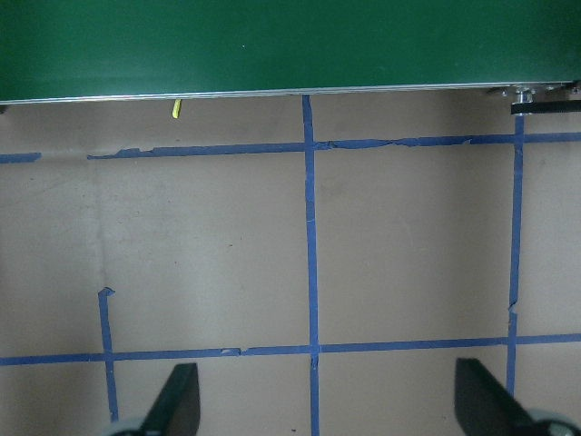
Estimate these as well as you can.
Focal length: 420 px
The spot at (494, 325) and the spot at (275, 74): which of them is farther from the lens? The spot at (494, 325) lies farther out.
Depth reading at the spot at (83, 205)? The spot at (83, 205) sits about 0.482 meters away.
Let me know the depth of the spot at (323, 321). It's roughly 0.503 meters from the lens.
